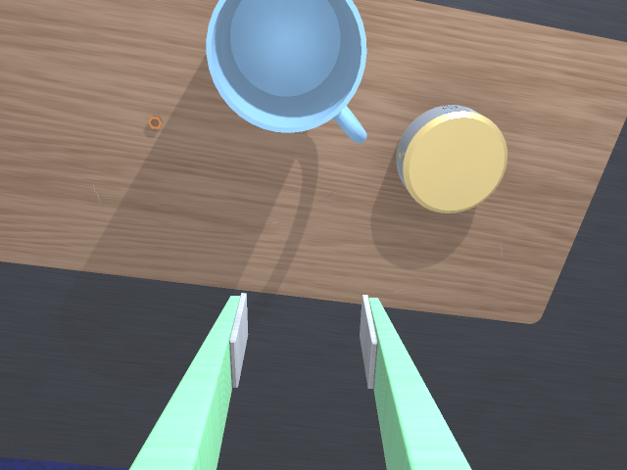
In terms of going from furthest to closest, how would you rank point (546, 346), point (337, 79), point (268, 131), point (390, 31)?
point (546, 346) → point (268, 131) → point (390, 31) → point (337, 79)

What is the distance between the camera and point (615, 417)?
57.7 centimetres

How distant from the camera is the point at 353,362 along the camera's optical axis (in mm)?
522

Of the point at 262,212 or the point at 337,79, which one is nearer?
the point at 337,79

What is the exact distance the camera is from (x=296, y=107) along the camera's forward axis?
0.36m

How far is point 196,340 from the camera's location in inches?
19.66

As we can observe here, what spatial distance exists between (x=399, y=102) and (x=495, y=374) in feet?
1.03

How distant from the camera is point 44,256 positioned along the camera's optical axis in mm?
452

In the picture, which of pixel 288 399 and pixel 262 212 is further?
pixel 288 399

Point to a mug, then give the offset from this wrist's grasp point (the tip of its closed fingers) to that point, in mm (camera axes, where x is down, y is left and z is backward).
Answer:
[288,62], offset (-156, 17, -250)

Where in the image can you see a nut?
(152, 124)

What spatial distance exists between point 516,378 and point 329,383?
20.3cm

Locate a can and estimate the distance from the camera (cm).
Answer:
(451, 159), 39.9 cm

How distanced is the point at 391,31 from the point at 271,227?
0.19 meters

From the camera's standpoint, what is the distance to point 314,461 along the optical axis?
0.58m

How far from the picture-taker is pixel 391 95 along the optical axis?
410 millimetres

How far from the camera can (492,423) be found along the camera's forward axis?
22.43 inches

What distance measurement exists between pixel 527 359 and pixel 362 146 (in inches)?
11.74

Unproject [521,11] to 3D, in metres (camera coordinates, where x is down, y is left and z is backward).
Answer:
(-0.173, -0.161, -0.389)

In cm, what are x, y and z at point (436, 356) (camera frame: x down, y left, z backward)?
(12.7, -12.8, -52.5)
